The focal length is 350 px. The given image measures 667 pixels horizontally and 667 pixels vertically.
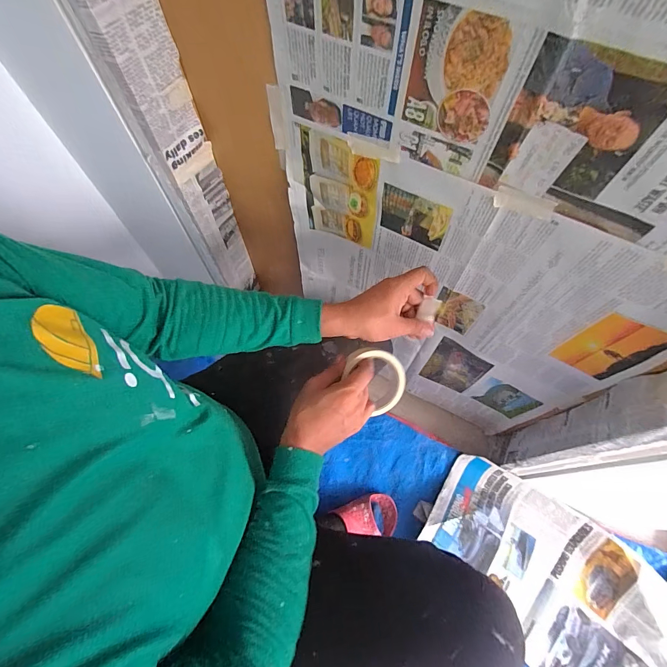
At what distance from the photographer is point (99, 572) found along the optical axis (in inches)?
8.07

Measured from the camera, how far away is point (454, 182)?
0.37m

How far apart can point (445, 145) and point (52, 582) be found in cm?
43.6

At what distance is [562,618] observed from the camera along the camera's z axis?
2.344ft

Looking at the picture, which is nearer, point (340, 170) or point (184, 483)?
point (184, 483)

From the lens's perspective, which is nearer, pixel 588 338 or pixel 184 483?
pixel 184 483

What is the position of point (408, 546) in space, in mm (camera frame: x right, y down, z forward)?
(94, 265, 435)

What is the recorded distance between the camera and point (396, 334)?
1.503ft

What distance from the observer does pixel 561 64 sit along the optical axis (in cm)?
24.9

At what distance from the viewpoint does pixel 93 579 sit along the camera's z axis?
20.1cm

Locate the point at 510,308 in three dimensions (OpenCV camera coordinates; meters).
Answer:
(0.246, -0.035, 0.485)

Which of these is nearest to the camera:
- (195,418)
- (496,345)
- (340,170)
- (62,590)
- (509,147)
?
(62,590)

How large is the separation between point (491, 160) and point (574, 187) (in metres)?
0.08

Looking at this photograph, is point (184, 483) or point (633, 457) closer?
point (184, 483)

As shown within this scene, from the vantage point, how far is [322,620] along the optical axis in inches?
15.18

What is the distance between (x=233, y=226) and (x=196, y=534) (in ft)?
1.76

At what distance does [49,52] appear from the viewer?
49.1 centimetres

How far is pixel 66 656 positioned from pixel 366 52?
1.521 ft

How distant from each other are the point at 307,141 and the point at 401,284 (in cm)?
21.1

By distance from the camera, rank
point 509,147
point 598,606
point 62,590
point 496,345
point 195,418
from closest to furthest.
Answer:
point 62,590 < point 509,147 < point 195,418 < point 496,345 < point 598,606

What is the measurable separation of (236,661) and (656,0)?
56.3cm

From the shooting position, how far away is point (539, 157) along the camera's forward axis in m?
0.30

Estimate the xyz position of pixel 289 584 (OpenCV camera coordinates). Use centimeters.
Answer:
(-4.6, 26.3, 36.4)
